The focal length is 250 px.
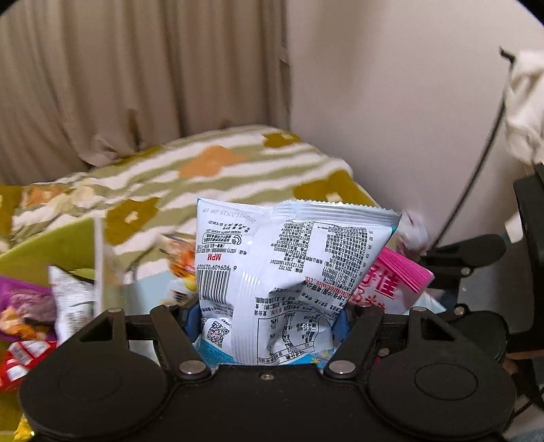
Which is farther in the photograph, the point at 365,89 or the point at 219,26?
the point at 219,26

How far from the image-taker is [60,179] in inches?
40.02

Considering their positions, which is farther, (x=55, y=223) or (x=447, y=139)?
(x=55, y=223)

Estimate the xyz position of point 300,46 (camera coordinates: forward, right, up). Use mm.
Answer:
(1047, 169, 990)

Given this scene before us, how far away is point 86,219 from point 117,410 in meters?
0.353

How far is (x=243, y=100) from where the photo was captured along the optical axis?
129.4 centimetres

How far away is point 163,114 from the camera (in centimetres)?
113.8

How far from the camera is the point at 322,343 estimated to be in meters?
0.113

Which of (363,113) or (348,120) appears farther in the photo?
(348,120)

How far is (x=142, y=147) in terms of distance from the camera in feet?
3.859

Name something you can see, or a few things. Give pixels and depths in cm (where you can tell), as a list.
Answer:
- white bag [289, 272]: 10.5 cm
- green box [48, 252]

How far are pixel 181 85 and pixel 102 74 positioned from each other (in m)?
0.444

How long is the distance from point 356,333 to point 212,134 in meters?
1.301

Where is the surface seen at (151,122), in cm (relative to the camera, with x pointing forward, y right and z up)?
(111.9, -60.5, 58.9)

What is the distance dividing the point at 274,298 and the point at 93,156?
1.292 metres

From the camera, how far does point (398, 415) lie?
0.039 metres

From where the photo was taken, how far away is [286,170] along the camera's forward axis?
94.0 centimetres

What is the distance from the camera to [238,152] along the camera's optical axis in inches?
40.88
